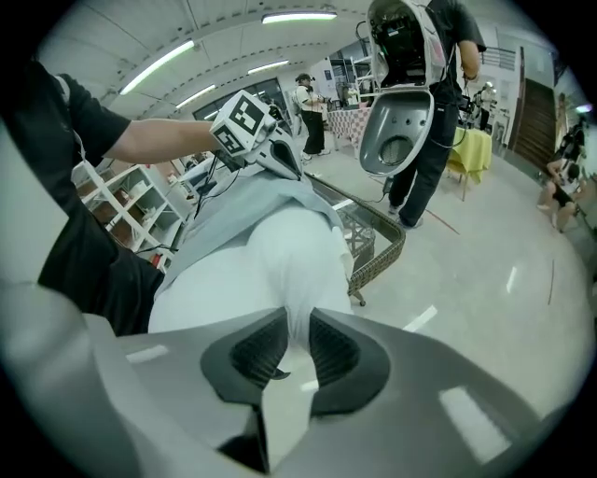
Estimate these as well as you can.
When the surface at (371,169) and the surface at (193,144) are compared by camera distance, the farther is the surface at (371,169).
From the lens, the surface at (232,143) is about 19 centimetres away.
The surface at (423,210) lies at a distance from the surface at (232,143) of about 126 centimetres.
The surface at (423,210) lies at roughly 86 centimetres from the camera.
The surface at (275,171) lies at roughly 26 centimetres from the camera.
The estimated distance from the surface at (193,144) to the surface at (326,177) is 195 centimetres.
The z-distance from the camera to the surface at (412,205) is 88 centimetres.
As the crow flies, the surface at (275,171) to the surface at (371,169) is 54 centimetres.
